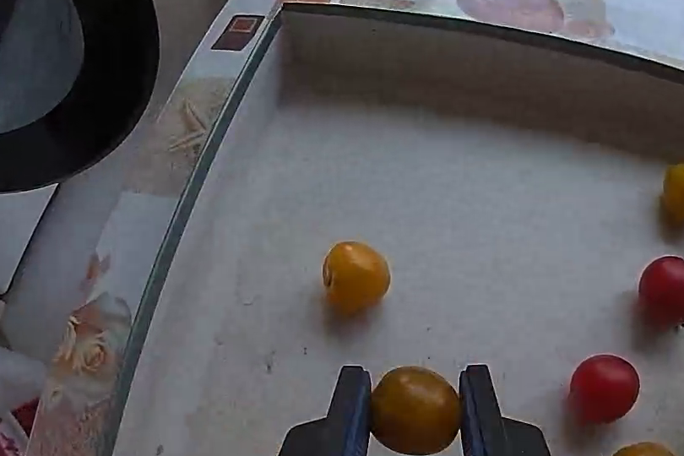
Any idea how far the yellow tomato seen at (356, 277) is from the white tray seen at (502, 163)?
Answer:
approx. 7.4 centimetres
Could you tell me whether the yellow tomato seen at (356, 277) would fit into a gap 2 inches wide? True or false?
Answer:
true
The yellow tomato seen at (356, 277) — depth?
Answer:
approx. 15.5 centimetres
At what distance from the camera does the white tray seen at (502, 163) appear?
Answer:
approx. 19.2 centimetres
